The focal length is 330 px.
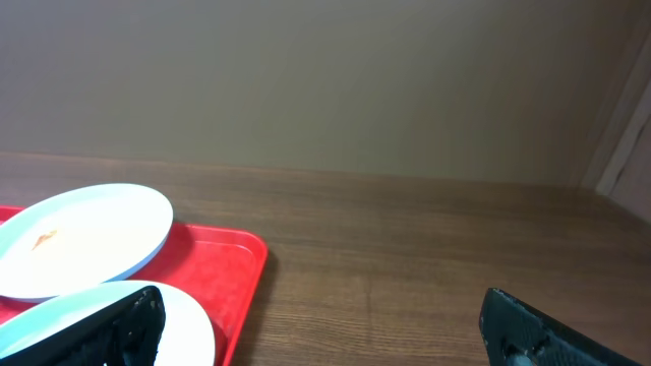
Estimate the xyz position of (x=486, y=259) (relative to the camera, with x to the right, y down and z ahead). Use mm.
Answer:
(211, 100, 421)

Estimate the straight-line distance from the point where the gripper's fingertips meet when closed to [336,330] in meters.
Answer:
0.238

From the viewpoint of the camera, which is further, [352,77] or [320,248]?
[352,77]

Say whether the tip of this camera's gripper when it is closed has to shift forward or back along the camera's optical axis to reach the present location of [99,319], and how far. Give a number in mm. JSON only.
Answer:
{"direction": "back", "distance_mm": 25}

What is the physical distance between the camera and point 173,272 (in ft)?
1.174

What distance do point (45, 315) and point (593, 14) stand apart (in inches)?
31.07

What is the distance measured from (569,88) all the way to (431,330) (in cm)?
50.2

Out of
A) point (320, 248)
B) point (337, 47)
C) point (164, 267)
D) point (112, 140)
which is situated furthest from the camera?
point (112, 140)

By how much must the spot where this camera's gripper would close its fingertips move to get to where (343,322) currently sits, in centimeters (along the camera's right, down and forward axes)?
(2.0, 10.1, 22.2)

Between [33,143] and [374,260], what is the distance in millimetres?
667

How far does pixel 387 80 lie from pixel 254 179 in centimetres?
28.4

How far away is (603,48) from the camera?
530mm

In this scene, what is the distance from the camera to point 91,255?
36.5 centimetres

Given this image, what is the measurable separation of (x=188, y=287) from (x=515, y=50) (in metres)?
0.590

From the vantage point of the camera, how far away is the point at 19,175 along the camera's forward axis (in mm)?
540

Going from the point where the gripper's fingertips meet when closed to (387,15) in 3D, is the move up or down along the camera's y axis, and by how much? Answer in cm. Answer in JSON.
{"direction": "up", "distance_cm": 29.5}

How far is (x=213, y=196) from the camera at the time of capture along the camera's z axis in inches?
20.47

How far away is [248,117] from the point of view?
1.930ft

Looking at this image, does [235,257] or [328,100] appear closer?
[235,257]

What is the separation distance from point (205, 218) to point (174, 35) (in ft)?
1.002

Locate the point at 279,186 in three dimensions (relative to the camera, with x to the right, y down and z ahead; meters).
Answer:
(-0.074, 0.008, 0.564)

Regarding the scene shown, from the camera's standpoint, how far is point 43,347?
0.060m

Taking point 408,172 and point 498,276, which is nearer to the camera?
point 498,276

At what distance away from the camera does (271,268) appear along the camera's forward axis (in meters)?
0.379

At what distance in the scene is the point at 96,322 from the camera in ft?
0.226

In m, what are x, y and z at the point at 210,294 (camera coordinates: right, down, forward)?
(-0.114, 0.115, 0.335)

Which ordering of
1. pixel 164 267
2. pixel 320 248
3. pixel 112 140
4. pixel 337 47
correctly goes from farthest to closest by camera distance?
pixel 112 140
pixel 337 47
pixel 320 248
pixel 164 267
